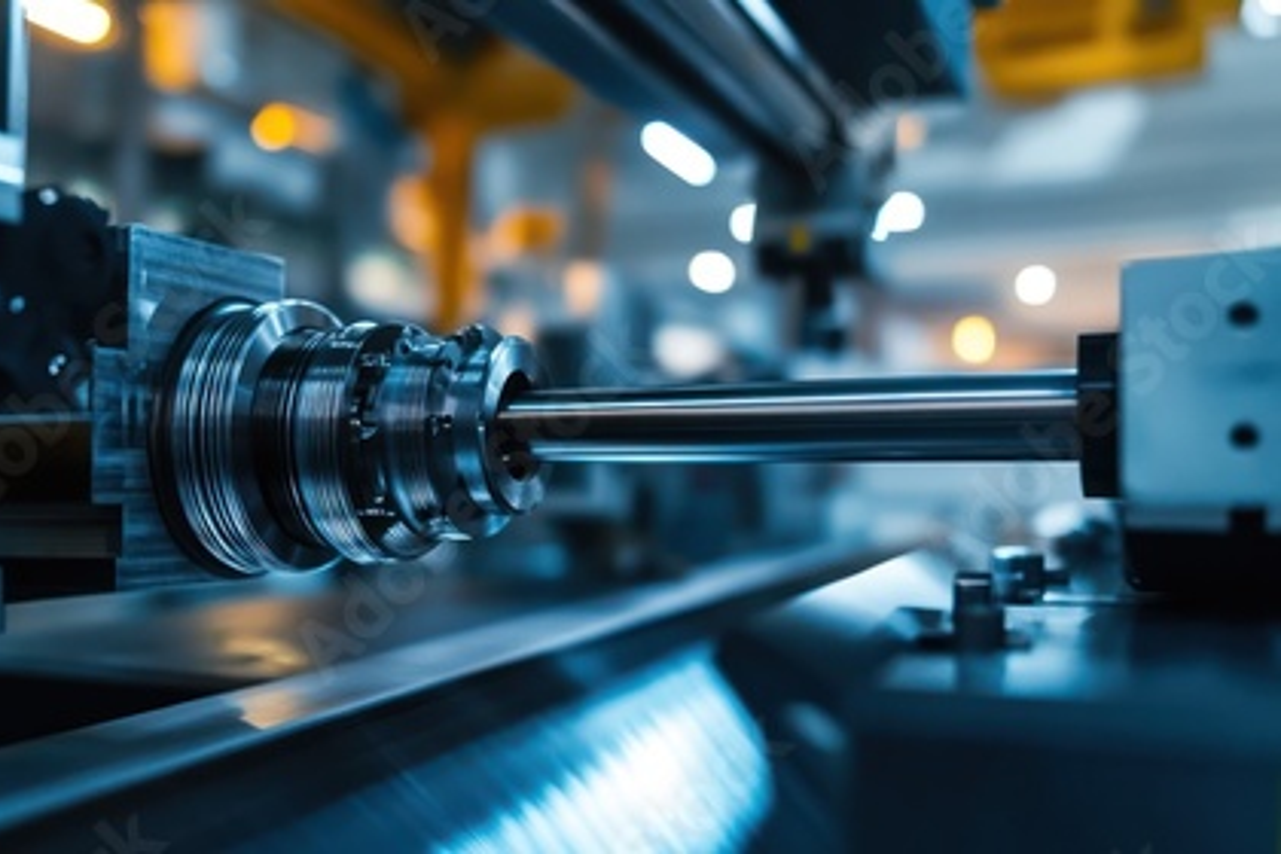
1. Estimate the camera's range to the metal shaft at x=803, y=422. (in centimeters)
72.1 centimeters
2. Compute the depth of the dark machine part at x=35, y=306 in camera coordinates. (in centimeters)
69.8 centimeters
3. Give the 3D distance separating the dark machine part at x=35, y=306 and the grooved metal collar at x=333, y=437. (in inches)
5.6 inches
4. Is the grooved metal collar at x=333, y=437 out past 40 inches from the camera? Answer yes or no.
no
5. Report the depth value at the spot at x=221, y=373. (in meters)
0.721 meters
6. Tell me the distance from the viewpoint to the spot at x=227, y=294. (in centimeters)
77.3 centimeters
